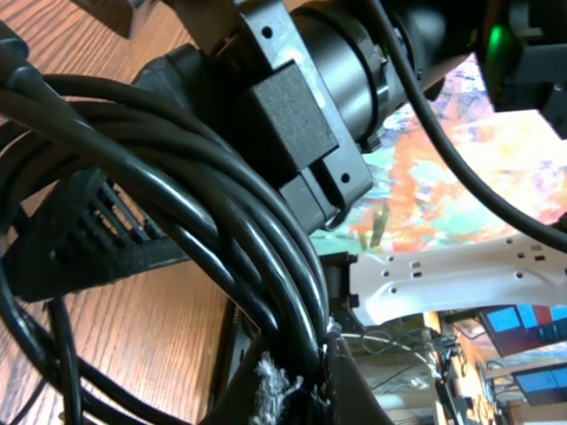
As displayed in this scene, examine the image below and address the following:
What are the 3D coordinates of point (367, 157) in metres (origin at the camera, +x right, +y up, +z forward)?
(0.227, 0.147, 1.016)

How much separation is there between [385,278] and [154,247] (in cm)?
28.6

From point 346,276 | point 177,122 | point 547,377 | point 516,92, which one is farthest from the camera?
point 547,377

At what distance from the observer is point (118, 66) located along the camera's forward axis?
43.6 centimetres

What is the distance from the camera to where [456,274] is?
0.34 meters

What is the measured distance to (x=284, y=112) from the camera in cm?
10.6

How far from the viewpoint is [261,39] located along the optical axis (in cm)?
10.2

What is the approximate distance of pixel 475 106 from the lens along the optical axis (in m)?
0.86

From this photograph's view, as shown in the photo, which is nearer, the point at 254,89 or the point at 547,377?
the point at 254,89

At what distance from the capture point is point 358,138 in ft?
0.50

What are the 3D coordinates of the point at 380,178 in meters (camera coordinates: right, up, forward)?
(0.274, 0.095, 1.064)

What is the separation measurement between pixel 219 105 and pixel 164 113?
0.03 m

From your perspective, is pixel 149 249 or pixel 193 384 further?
pixel 193 384

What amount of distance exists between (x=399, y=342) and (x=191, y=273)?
3.527 feet

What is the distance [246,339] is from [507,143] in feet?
2.69

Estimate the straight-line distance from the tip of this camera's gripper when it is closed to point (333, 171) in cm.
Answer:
5.1

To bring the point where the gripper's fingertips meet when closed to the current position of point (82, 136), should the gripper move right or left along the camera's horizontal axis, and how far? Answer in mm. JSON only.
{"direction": "left", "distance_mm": 45}

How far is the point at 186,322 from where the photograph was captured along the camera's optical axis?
41.7cm

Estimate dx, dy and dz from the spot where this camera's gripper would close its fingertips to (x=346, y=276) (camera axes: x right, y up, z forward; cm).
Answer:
(6.0, -3.2, 29.7)

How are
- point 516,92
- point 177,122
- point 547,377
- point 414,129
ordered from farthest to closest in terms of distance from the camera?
point 547,377, point 414,129, point 516,92, point 177,122

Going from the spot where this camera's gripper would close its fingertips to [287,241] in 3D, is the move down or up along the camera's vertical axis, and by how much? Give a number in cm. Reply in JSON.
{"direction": "up", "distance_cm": 2.7}

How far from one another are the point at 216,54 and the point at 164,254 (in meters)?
0.07

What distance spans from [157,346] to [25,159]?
12.81 inches

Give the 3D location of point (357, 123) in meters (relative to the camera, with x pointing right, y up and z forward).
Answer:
(0.028, 0.034, 0.145)

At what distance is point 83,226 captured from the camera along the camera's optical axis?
12.0cm

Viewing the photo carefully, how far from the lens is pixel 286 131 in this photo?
0.11 m

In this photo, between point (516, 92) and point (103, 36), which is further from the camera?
point (103, 36)
